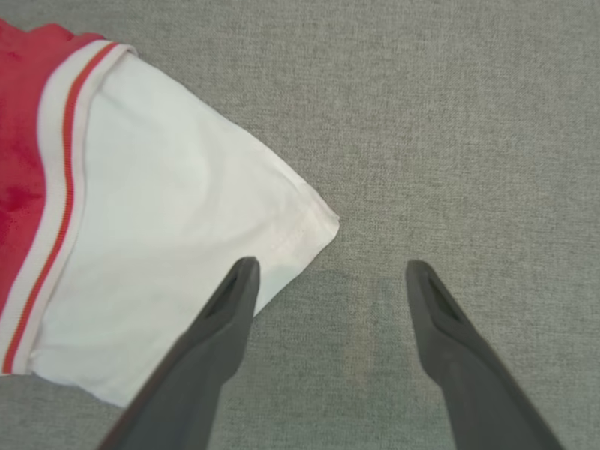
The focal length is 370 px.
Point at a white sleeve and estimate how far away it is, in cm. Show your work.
Position in the image: (200, 202)
Edges: (58, 382), (240, 128)
Span in pixels = sqrt((240 - 58)**2 + (382 - 128)**2) = 312 px
Real span ~ 12.9 cm
Distance = focal length * real span / span in pixels = 370 * 12.9 / 312 = 15.3 cm
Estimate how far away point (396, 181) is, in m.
0.165
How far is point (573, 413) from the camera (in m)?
0.163
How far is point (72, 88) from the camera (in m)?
0.143
